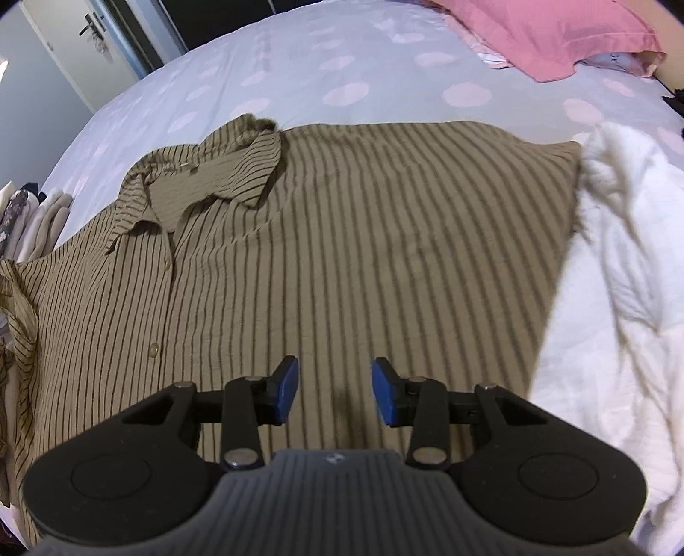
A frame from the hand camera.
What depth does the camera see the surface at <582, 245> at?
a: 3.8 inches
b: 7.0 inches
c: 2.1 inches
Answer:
b
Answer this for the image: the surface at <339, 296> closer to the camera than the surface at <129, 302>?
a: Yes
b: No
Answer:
a
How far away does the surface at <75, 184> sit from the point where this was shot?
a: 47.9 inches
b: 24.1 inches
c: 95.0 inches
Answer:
b
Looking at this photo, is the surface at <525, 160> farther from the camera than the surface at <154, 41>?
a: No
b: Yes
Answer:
a
